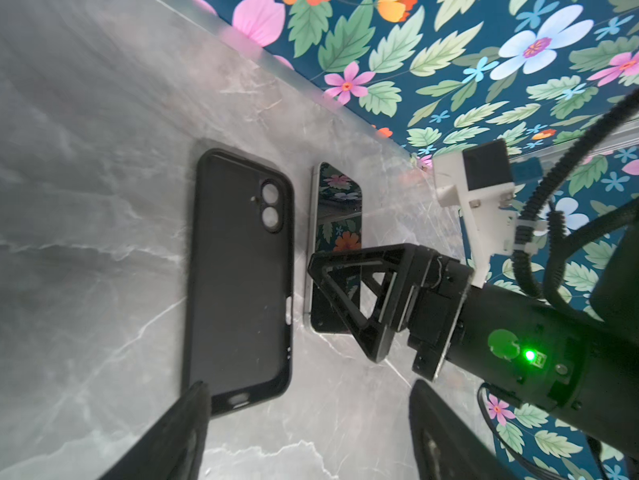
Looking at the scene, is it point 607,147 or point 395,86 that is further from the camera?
point 607,147

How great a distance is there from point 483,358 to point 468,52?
306mm

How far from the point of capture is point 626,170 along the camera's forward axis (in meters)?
0.518

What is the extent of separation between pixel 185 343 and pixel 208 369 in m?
0.021

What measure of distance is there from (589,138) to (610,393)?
0.345 feet

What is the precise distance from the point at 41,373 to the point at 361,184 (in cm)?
29.6

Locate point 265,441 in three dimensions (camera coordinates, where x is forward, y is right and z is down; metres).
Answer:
(0.177, -0.036, 0.127)

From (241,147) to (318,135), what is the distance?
100mm

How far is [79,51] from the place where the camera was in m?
0.133

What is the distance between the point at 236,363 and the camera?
0.557ft

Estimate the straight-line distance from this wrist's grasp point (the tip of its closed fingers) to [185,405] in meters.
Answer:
0.040

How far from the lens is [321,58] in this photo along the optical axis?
0.280 meters

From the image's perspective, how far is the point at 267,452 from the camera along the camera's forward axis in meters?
0.177

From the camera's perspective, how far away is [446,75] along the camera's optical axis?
0.330m

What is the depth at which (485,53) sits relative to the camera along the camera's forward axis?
0.306m

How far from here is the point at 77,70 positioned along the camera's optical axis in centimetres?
13.1

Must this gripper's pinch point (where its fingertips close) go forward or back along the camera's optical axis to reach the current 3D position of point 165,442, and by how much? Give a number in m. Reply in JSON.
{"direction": "back", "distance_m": 0.030}

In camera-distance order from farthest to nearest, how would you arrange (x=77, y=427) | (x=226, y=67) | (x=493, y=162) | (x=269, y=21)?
(x=269, y=21), (x=226, y=67), (x=493, y=162), (x=77, y=427)

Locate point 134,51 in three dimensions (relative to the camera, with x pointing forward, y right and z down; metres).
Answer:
(0.153, -0.108, -0.103)

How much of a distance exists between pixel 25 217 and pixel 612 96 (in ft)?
2.209

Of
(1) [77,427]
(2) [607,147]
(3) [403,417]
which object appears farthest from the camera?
(2) [607,147]

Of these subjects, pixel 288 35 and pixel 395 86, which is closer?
pixel 288 35

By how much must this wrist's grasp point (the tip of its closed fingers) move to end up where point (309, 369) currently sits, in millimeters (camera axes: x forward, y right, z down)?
(123, -5, 47)

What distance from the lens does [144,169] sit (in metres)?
0.147

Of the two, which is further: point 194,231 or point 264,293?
point 264,293

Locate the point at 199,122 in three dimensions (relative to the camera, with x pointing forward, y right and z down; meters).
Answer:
(0.177, -0.081, -0.073)

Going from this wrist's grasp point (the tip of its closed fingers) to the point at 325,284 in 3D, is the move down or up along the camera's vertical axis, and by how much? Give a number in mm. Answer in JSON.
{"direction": "up", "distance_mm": 26}
